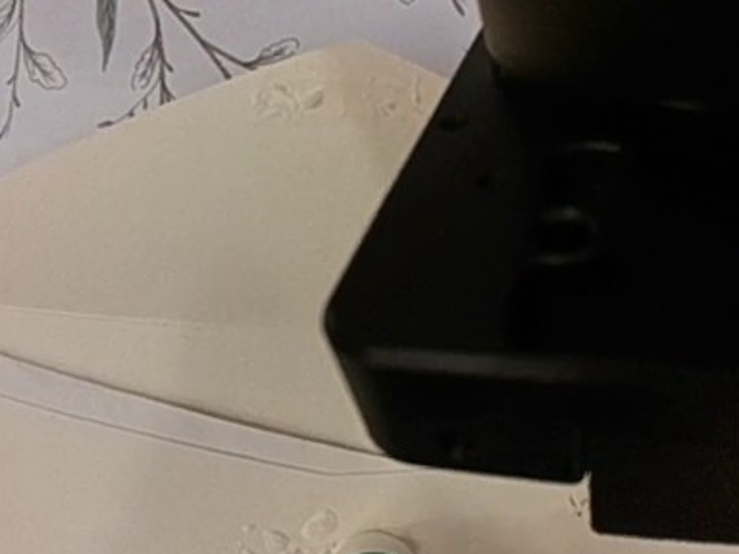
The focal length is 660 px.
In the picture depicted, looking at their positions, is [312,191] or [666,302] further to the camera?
[312,191]

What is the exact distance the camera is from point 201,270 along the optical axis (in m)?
0.133

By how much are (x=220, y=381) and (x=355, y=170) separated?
0.168 ft

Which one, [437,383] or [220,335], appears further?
[220,335]

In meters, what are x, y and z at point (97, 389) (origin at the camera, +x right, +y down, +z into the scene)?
(-0.059, 0.024, 0.132)

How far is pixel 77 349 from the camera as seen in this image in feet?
0.437

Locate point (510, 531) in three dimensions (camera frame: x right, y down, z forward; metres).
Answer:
(0.030, 0.054, 0.130)

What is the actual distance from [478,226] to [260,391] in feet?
0.304

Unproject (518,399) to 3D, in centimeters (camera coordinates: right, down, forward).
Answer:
(1.0, 0.8, 4.1)

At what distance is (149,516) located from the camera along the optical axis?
12.9 cm

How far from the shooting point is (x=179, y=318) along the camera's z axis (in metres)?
0.134

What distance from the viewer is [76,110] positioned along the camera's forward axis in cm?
14.0

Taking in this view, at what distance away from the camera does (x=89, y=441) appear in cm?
13.1

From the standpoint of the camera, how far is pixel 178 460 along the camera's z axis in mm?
131

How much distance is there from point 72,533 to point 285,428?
5.5cm

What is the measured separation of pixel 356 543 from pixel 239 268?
6.1 cm

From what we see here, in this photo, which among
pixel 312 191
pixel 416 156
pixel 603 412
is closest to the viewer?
pixel 603 412

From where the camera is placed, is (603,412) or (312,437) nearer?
(603,412)

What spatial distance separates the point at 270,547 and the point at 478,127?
0.103m

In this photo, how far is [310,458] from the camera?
0.430ft

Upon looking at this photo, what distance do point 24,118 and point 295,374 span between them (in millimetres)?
89

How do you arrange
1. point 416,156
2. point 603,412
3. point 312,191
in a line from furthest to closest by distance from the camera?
point 312,191 → point 416,156 → point 603,412

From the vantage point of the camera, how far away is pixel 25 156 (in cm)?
13.8
